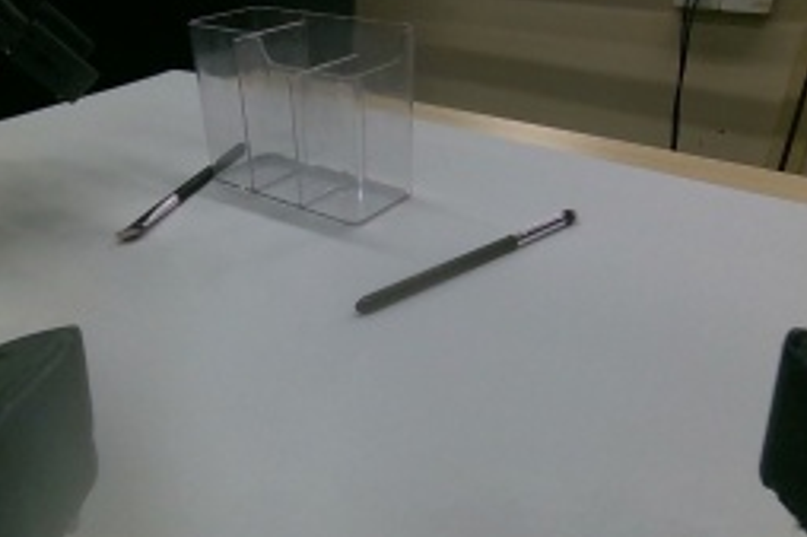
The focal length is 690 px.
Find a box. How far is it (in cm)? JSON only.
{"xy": [322, 138], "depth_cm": 37.7}
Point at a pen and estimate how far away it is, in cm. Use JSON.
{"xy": [417, 281], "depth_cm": 33.3}
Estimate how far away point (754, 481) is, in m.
0.23
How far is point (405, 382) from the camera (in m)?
0.28
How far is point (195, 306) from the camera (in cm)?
32.9
